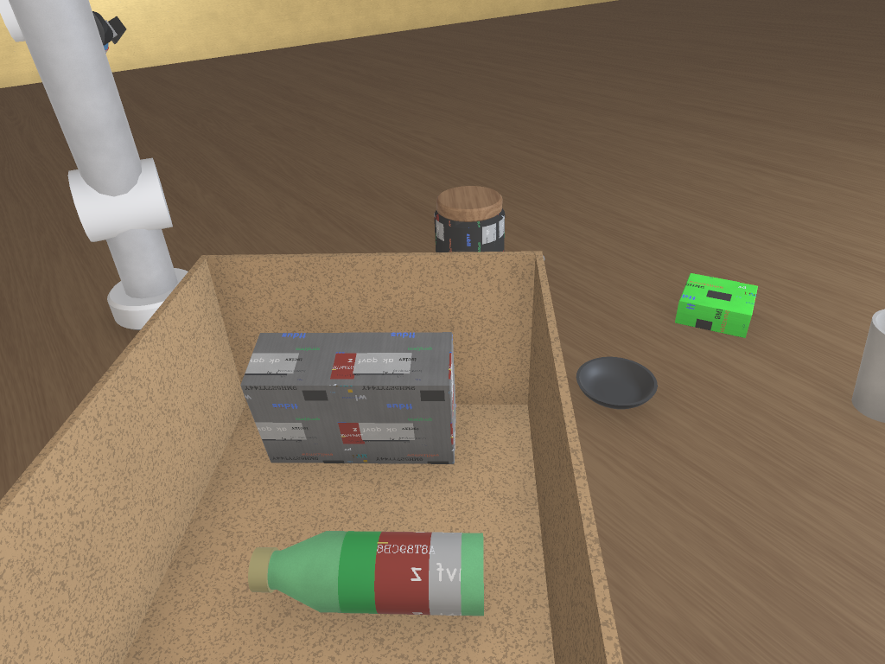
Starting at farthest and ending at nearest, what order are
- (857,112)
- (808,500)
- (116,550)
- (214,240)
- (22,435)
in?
(857,112) > (214,240) > (22,435) > (808,500) > (116,550)

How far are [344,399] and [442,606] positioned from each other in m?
0.175

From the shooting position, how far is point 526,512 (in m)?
0.507

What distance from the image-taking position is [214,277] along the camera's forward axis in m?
0.554

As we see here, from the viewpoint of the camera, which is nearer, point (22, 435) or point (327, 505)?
point (327, 505)

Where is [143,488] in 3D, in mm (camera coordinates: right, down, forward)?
(-213, 111, 441)

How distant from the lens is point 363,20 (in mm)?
2694

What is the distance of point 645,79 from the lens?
1817 millimetres

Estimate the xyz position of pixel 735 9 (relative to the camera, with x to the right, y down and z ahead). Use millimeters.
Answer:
(1436, -1585, 3034)

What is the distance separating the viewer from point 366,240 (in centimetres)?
96.2

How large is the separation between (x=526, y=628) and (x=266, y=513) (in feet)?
0.757

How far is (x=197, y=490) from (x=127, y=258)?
13.61 inches

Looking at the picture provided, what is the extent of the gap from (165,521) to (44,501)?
141mm

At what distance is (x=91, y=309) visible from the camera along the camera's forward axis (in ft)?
2.670

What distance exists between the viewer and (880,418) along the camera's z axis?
583mm

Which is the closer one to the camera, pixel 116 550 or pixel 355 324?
pixel 116 550

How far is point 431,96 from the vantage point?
1.742m
